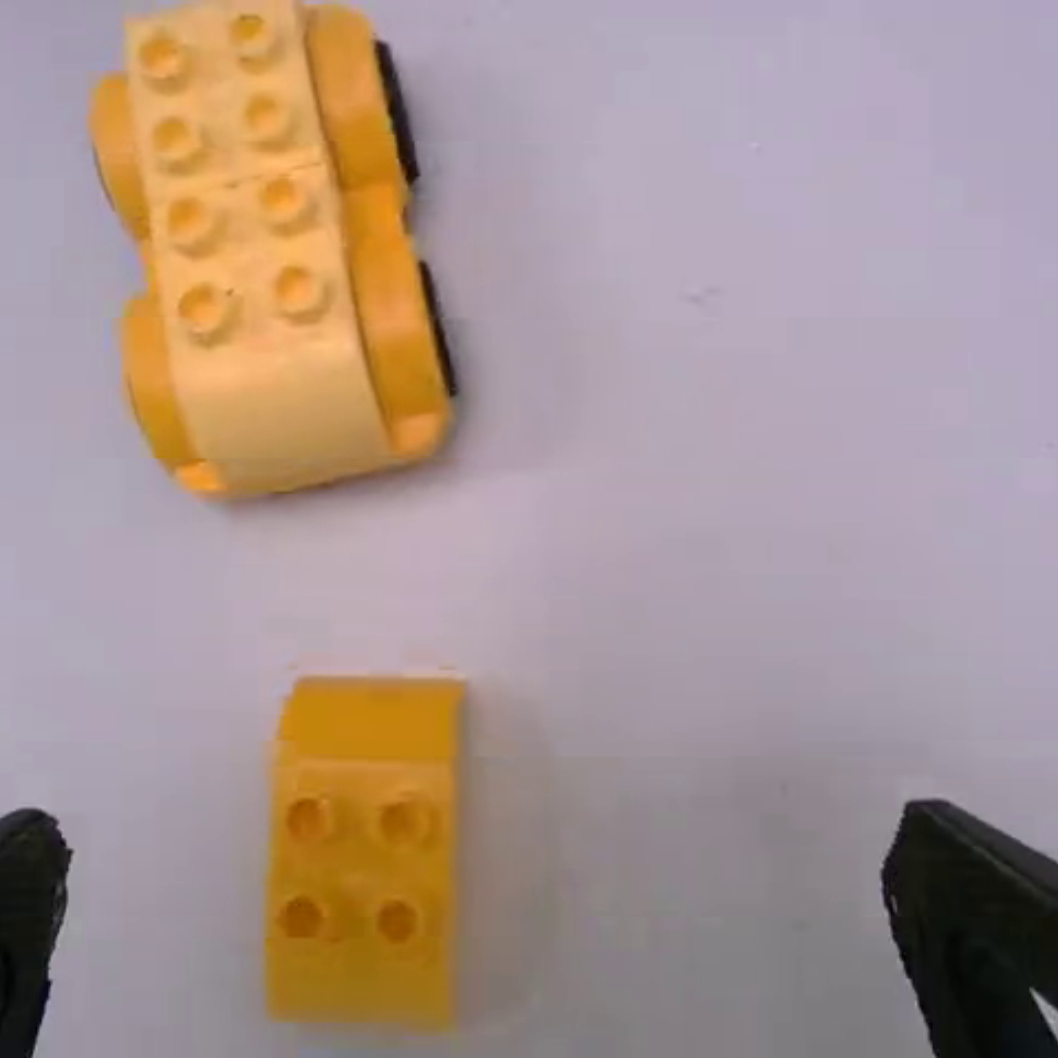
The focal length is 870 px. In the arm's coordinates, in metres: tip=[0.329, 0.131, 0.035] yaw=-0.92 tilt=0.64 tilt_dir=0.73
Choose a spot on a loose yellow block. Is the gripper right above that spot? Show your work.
Loose yellow block: at (366, 884)
Spot straight below the gripper: (506, 788)
Error right in the image: about -0.022 m
Error up in the image: about -0.013 m
Image right, in the arm's axes = (cos(yaw), sin(yaw)) = (cos(-0.92), sin(-0.92)) = (0.606, -0.796)
Image up, in the arm's axes = (-sin(yaw), cos(yaw)) = (0.796, 0.606)
Move = error right * image right + error up * image up = -0.022 * (0.606, -0.796) + (-0.013) * (0.796, 0.606) = (-0.024, 0.010) m
Target = tip + move = (0.329, 0.131) + (-0.024, 0.010) = (0.305, 0.141) m
Length of the move = sqrt((-0.024)^2 + 0.010^2) = 0.026 m
Lined up (within 0.02 m)? 0.026 >= 0.02, so no
